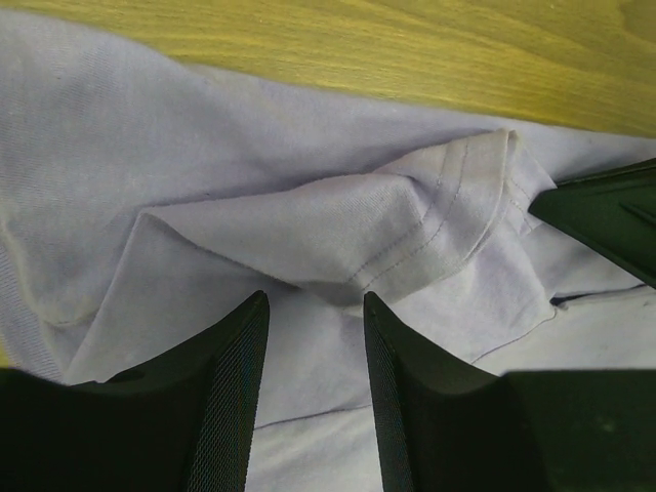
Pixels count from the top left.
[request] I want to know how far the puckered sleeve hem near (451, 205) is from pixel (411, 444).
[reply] about 8.4 centimetres
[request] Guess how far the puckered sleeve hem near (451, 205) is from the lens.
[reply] about 12.8 centimetres
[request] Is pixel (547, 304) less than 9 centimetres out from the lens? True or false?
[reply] false
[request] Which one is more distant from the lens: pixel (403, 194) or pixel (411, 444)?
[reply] pixel (403, 194)
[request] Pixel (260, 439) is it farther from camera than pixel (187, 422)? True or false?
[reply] true
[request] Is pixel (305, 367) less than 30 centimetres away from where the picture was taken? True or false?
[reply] true
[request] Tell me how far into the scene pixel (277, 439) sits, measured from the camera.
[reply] about 18.2 centimetres
